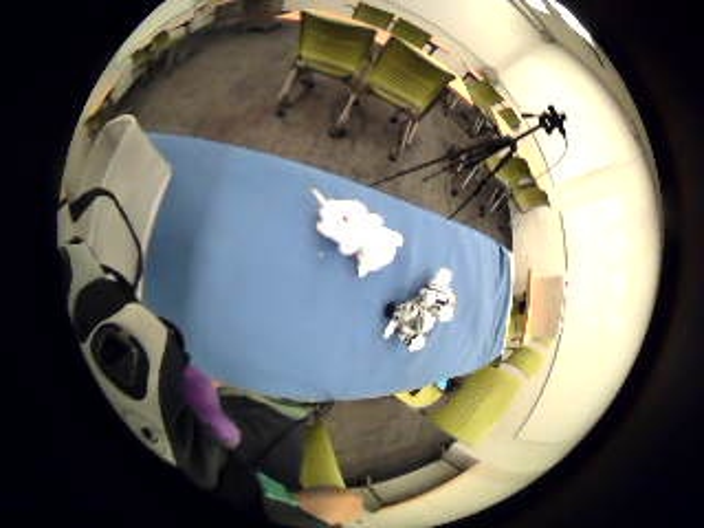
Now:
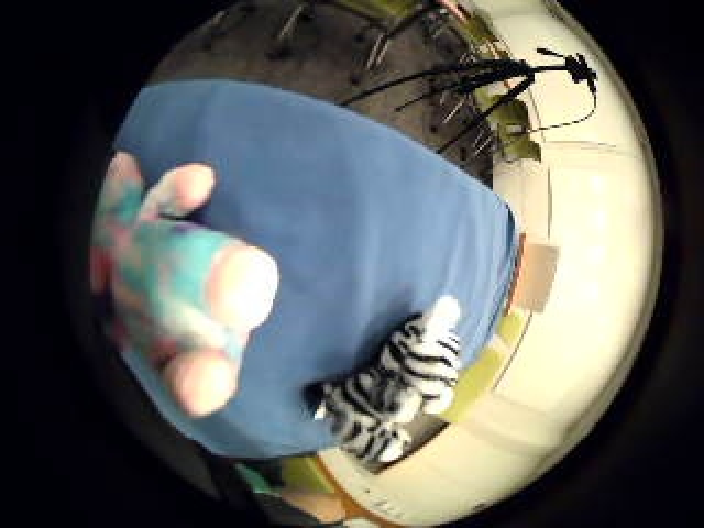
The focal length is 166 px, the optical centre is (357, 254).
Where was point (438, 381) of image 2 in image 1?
[443, 297]
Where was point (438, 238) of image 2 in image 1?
[441, 253]
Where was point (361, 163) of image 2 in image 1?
[412, 225]
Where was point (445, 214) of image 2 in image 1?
[443, 244]
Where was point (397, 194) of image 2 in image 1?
[423, 235]
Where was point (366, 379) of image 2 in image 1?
[414, 299]
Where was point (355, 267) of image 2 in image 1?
[410, 255]
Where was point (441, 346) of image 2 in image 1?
[443, 288]
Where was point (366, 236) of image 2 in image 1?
[413, 246]
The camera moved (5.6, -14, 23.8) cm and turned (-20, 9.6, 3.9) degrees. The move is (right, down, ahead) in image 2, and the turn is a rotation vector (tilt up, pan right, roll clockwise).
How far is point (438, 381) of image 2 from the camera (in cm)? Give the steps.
In image 1: (443, 297)
Lens distortion: too large to triangulate
Estimated depth ≈ 10.3 cm
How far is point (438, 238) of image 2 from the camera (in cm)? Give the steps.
In image 1: (441, 253)
Lens distortion: small
Without the rotation = (441, 253) rotated by (20, -9.6, -3.9) degrees = (411, 190)
Shift in y = 190 − 238 = -48 px
Pixels from centre = 190 − 254 = -64 px
Depth = (focal length × move down − pixels from centre × move ahead) / shift = (166 × (-14) − (-64) × 23.8) / (-48) = (-2324 − (-1523.2)) / (-48) = -800.8 / (-48) = 16.7 cm
